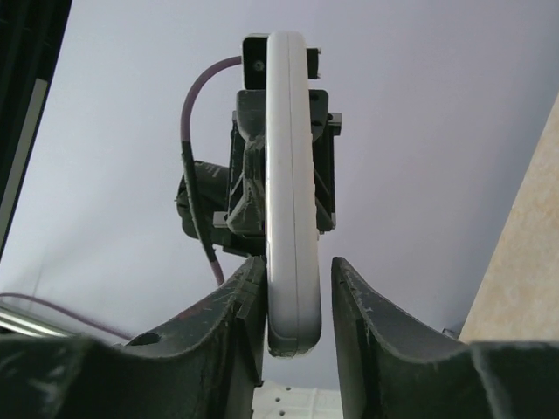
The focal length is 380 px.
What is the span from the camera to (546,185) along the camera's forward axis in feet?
1.846

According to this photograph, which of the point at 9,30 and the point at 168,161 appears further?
the point at 9,30

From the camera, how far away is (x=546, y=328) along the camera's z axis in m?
0.459

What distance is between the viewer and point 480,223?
707mm

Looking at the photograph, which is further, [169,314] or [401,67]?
[169,314]

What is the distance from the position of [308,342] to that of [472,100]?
0.725 meters

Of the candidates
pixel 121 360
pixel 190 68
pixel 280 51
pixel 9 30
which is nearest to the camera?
pixel 121 360

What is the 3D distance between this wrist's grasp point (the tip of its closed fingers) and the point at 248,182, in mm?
49

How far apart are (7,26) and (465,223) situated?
2.417 meters

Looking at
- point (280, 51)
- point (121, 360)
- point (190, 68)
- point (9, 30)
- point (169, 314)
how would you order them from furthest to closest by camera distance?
point (9, 30) → point (169, 314) → point (190, 68) → point (280, 51) → point (121, 360)

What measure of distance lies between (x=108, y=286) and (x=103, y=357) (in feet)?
2.852

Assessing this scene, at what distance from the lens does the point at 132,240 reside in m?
0.802

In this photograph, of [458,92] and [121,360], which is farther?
[458,92]

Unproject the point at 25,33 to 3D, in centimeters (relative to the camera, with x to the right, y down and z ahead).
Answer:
(-137.5, -95.8, 215.2)

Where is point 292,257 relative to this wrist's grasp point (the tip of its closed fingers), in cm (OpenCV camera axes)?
(-0.4, -0.6, -3.1)

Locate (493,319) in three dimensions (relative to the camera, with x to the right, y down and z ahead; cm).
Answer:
(34.9, 17.9, 58.8)

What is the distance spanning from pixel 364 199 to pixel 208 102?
360mm

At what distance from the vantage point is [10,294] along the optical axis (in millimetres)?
852

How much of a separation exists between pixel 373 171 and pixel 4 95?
217.2cm

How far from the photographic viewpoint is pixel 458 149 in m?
0.702

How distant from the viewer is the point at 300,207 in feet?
0.411

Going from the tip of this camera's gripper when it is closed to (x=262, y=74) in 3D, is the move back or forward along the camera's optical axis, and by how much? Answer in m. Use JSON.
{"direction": "forward", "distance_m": 0.140}

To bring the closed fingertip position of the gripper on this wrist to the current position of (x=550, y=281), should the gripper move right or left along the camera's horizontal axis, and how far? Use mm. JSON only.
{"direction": "right", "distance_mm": 361}

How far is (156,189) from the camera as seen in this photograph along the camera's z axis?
2.573ft

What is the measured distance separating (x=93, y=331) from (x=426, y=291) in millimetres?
704

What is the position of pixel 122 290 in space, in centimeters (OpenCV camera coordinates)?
(-32.7, 17.0, 81.6)

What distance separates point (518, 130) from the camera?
26.88 inches
